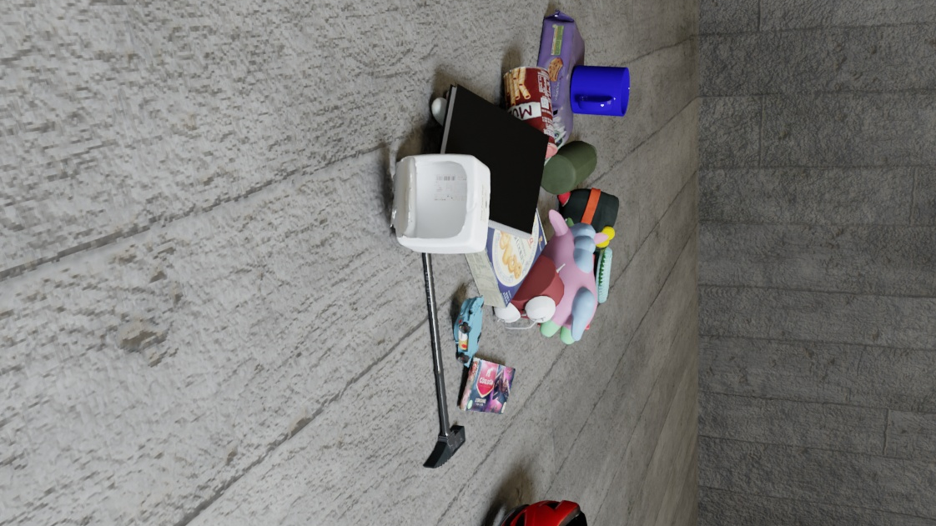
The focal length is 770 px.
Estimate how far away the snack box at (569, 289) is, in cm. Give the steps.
Edge pixels: (569, 254), (569, 326)
Real span: about 12.7 cm
Span in the image = 326 - 254 = 72 px
Depth = focal length * real span / span in the image = 770 * 12.7 / 72 = 135.8 cm
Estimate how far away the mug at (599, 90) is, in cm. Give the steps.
Edge pixels: (570, 90), (629, 90)
Real span: about 9.8 cm
Span in the image = 629 - 570 = 59 px
Depth = focal length * real span / span in the image = 770 * 9.8 / 59 = 127.9 cm
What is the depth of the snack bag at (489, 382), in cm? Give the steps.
Edge pixels: (491, 361), (477, 411)
Real span: about 7.6 cm
Span in the image = sqrt((491 - 477)^2 + (411 - 361)^2) = 52 px
Depth = focal length * real span / span in the image = 770 * 7.6 / 52 = 112.5 cm
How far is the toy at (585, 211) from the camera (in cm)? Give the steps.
Edge pixels: (559, 209), (618, 209)
Real span: about 11.1 cm
Span in the image = 618 - 559 = 59 px
Depth = focal length * real span / span in the image = 770 * 11.1 / 59 = 144.9 cm
